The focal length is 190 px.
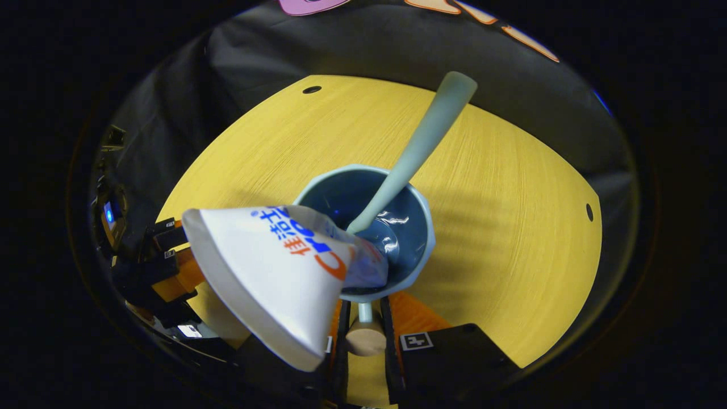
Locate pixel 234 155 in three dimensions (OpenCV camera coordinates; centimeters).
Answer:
(-24.3, -11.4, 26.5)

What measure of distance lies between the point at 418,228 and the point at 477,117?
0.347 metres

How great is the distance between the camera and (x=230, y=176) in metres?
0.246

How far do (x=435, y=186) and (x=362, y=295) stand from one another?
17.9cm

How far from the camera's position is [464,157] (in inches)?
9.02

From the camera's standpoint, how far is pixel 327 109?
0.293 metres

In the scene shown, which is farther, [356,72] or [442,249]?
[356,72]

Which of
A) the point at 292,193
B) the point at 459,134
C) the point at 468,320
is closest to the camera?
the point at 468,320

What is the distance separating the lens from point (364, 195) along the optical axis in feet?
0.433

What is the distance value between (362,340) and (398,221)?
0.307 ft

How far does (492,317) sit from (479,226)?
0.437 ft

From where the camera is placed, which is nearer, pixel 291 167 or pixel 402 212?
pixel 402 212

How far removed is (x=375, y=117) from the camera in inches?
10.74

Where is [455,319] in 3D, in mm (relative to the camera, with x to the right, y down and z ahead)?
(100, 136, 144)

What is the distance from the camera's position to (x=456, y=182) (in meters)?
0.213

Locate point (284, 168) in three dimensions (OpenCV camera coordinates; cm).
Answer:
(-11.6, -6.7, 24.0)

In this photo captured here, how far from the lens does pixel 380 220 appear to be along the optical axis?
15.2cm

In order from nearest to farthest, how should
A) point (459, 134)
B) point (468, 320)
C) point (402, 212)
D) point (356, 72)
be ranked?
point (402, 212) → point (468, 320) → point (459, 134) → point (356, 72)

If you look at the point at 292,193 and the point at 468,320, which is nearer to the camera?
the point at 468,320

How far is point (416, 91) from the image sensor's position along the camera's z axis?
1.027ft

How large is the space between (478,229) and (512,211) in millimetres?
73

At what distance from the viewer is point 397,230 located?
13.8 centimetres

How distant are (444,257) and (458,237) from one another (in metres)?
0.032
